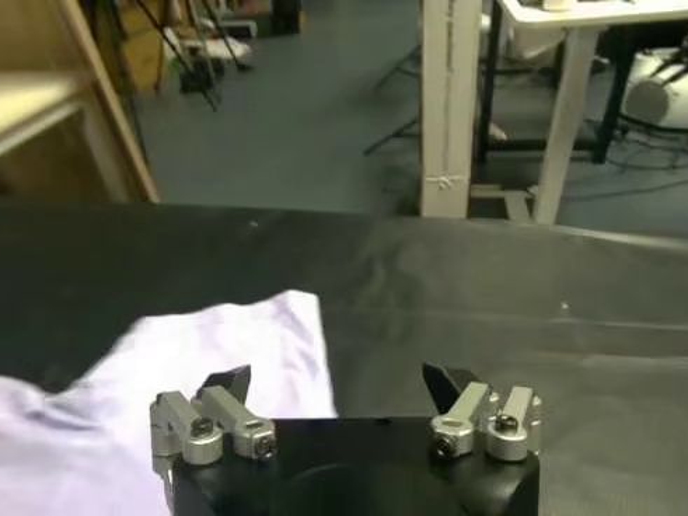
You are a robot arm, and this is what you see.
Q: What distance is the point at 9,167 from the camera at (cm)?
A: Somewhere near 138.7 centimeters.
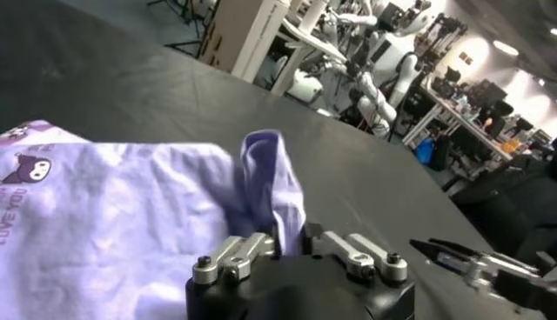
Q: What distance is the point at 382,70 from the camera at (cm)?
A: Somewhere near 192.2 centimeters.
